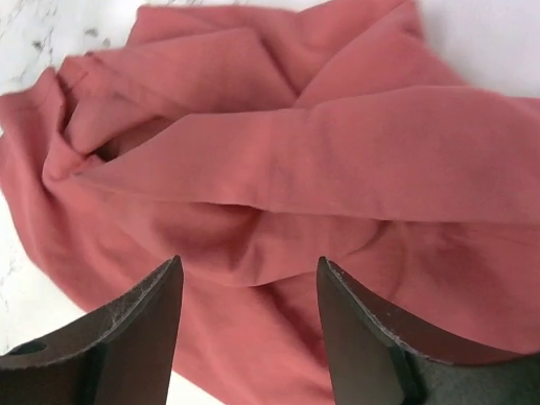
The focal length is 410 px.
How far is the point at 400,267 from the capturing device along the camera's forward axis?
220 millimetres

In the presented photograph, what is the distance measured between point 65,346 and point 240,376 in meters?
0.18

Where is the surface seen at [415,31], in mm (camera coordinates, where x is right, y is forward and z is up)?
(72, 206, 85)

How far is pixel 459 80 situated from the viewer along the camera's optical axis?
20.0 cm

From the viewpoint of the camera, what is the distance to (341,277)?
0.12 m

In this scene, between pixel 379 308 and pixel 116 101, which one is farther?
pixel 116 101

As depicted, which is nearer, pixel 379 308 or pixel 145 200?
pixel 379 308

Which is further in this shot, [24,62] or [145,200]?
[24,62]

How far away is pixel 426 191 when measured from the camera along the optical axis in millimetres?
176

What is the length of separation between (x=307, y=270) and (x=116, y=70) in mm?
186

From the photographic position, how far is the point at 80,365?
0.06 meters

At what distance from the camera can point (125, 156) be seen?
0.23 meters

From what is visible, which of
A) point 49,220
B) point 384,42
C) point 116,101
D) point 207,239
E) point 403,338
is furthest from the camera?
point 49,220

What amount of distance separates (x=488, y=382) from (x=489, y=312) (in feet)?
0.60

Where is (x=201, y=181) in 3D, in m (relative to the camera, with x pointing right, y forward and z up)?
(-0.035, 0.207, 0.011)

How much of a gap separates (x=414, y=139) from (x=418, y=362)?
134mm

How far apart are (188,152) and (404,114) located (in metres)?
0.11

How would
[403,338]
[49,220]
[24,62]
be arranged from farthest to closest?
1. [24,62]
2. [49,220]
3. [403,338]

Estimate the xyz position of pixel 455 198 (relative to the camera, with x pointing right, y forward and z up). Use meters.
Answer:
(0.077, 0.172, 0.001)

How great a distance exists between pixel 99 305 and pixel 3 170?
0.504ft

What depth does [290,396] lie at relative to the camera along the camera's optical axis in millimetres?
225

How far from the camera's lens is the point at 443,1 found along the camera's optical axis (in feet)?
0.76

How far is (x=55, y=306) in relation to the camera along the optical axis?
32.3cm
